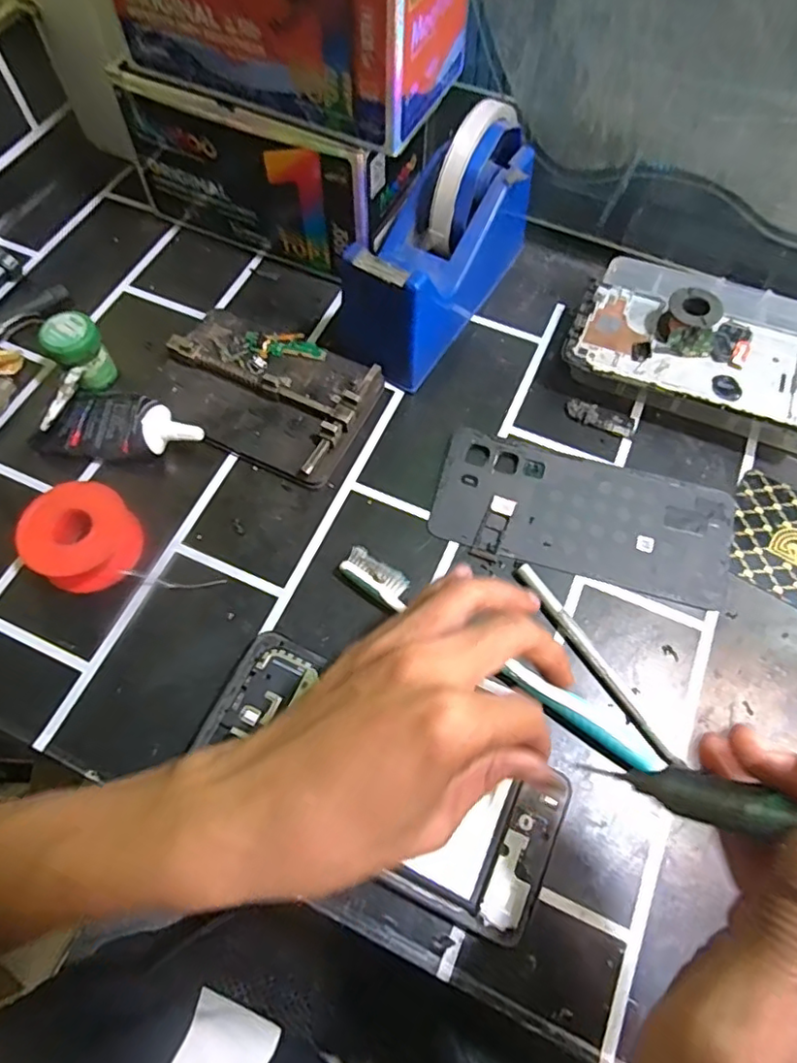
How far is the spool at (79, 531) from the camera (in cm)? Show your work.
Edges: (13, 537), (144, 537)
Real size ≈ 6.9 cm
Apparent size = 144 - 13 = 131 px
Focal length ≈ 600 px
Depth = focal length * real size / apparent size = 600 * 6.9 / 131 = 31.6 cm
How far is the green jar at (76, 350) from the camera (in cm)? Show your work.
Edges: (45, 320), (114, 383)
Real size ≈ 5.7 cm
Apparent size = sqrt((114 - 45)^2 + (383 - 320)^2) = 93 px
Depth = focal length * real size / apparent size = 600 * 5.7 / 93 = 36.8 cm
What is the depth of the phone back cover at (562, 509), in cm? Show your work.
Edges: (438, 484), (728, 554)
Real size ≈ 16.9 cm
Apparent size = sqrt((728 - 438)^2 + (554 - 484)^2) = 298 px
Depth = focal length * real size / apparent size = 600 * 16.9 / 298 = 34.0 cm
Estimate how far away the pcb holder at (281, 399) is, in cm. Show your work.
Edges: (166, 343), (361, 430)
Real size ≈ 13.1 cm
Apparent size = sqrt((361 - 166)^2 + (430 - 343)^2) = 214 px
Depth = focal length * real size / apparent size = 600 * 13.1 / 214 = 36.7 cm
